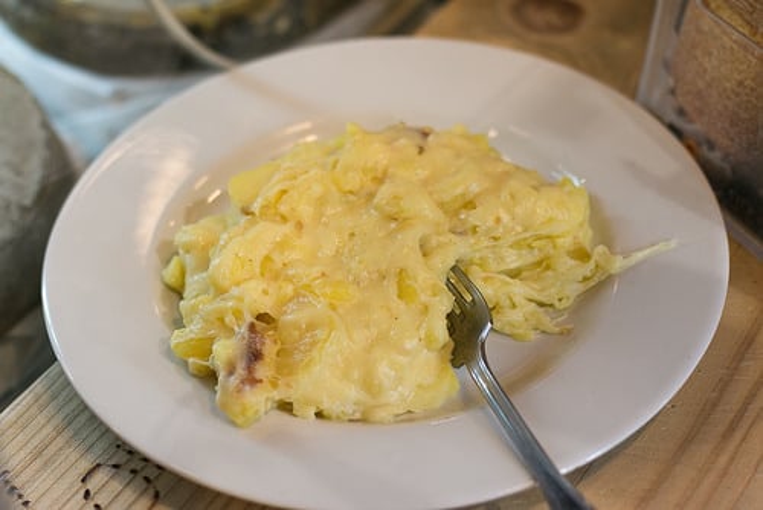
Query: What does the food portion at (373, 272) measure lengthwise (centimeters)?
Result: 16.0 centimeters
